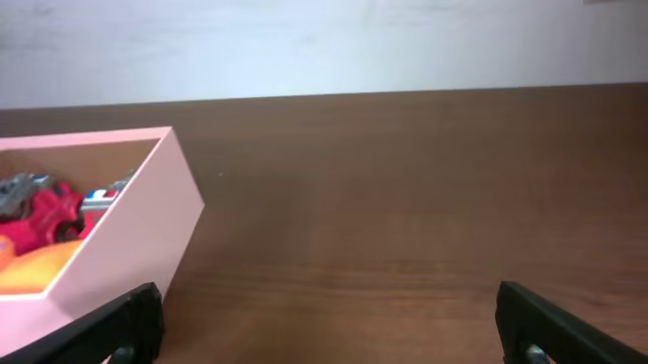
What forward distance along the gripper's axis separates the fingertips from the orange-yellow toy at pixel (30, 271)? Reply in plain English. Measured along the approach axis, the fingertips are short of the orange-yellow toy at pixel (30, 271) by 116 millimeters.
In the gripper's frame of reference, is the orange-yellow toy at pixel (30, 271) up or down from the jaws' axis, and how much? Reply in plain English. The gripper's vertical error to the orange-yellow toy at pixel (30, 271), expressed in its own frame, is 88 millimeters down.
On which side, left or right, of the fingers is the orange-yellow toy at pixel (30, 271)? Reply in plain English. Relative to my fingers, the orange-yellow toy at pixel (30, 271) is on my left.
